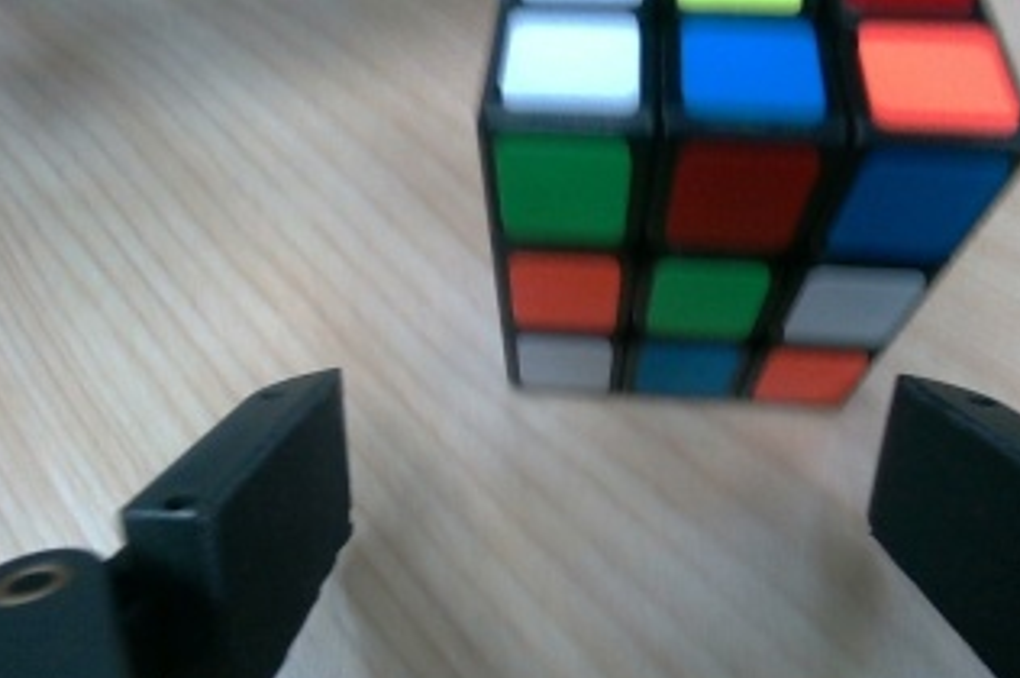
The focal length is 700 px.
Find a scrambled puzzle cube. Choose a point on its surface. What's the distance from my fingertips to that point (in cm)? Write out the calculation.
Where the fingertips would meet: at (596, 424), depth ≈ 11.2 cm
Scrambled puzzle cube: at (753, 150), depth ≈ 7.1 cm
Forward = object depth − fingertip depth = 7.1 − 11.2 = -4.1 cm
Right of the fingertips ≈ 1.3 cm
Down from the fingertips ≈ -3.0 cm
Distance = √(forward² + right² + down²) = √((-4.1)² + 1.3² + (-3.0)²) = 5.2 cm
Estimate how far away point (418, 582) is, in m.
0.103
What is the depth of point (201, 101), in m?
0.158
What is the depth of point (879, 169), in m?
0.071
